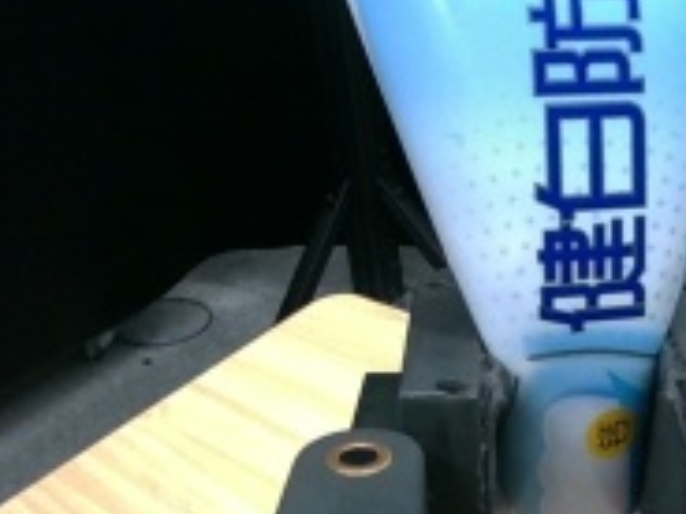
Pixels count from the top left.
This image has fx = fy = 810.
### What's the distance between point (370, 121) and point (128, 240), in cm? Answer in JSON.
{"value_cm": 47.2}

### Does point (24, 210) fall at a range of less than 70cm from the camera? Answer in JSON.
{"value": false}

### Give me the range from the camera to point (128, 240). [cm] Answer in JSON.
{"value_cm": 144.4}

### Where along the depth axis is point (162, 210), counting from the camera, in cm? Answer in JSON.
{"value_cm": 147.4}

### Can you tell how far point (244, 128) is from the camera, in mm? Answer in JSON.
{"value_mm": 1550}

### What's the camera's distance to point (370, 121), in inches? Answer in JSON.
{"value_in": 59.9}

